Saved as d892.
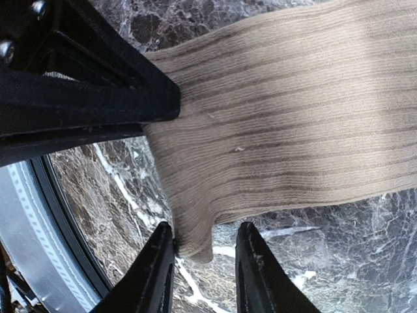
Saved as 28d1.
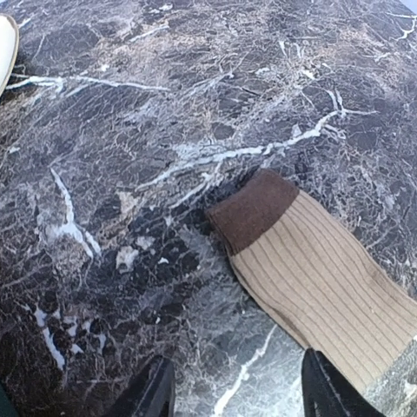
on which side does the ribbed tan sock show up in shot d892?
right
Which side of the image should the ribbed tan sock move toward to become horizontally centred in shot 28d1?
left
